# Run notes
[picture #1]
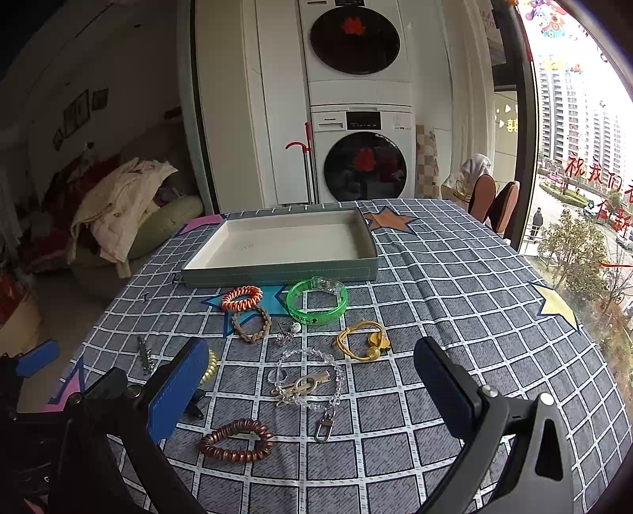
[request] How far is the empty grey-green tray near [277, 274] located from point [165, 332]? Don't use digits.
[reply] Seventeen centimetres.
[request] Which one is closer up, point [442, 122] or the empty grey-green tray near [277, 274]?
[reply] The empty grey-green tray near [277, 274].
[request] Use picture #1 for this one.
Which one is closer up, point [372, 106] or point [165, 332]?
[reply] Point [165, 332].
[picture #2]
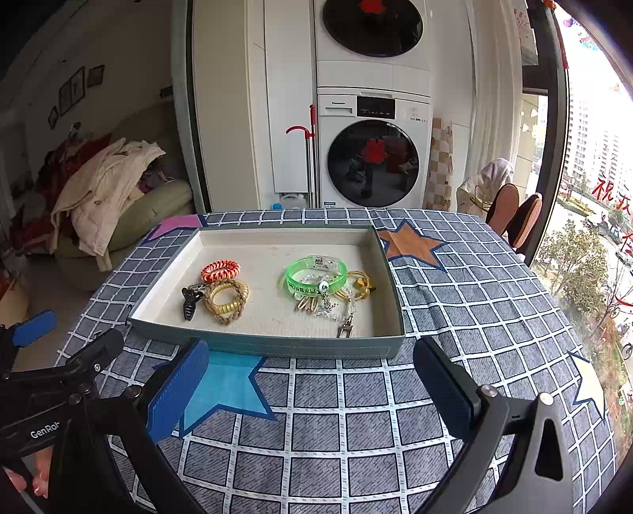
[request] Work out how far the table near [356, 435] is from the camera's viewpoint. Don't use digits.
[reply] Sixteen centimetres.
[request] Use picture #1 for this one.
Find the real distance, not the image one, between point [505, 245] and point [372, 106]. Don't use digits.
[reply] One hundred thirteen centimetres.
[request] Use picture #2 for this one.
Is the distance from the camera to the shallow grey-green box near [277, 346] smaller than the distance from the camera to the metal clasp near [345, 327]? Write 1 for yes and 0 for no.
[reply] 1
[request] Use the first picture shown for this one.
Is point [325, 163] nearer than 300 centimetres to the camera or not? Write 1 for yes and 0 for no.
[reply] 1
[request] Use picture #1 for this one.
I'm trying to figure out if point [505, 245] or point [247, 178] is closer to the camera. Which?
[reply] Point [505, 245].
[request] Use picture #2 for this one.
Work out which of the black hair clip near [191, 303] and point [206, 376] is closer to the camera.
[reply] Point [206, 376].
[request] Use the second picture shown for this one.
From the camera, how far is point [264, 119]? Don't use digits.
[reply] One hundred eight centimetres.
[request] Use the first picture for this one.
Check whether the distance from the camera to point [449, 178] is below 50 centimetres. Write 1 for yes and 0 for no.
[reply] 0
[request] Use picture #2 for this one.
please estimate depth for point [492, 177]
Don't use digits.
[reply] Seventy-four centimetres.
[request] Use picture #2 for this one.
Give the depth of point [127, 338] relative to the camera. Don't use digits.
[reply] Twenty-three centimetres.
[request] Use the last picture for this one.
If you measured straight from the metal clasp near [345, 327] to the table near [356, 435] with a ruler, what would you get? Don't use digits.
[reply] Eleven centimetres.
